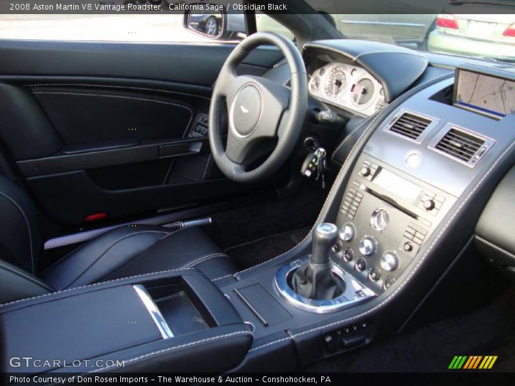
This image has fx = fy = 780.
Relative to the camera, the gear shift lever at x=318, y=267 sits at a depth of 153.5cm.
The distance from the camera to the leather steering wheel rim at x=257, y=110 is 169.9cm.
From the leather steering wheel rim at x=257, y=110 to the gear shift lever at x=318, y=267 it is 38.6cm.
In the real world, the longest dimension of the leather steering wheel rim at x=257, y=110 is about 33.3cm.
